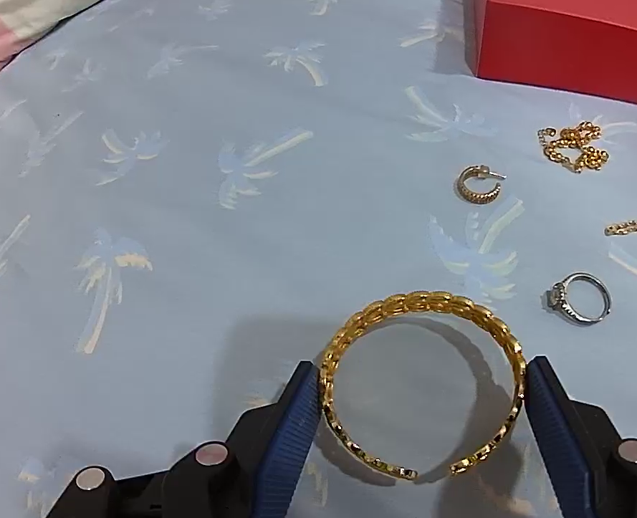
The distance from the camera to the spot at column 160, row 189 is 7.7 in.
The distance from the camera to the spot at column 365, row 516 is 4.4 in.
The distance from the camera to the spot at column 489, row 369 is 5.1 in.
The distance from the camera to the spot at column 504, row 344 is 4.8 in.
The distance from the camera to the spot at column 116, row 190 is 7.9 in.
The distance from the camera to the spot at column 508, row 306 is 5.5 in.
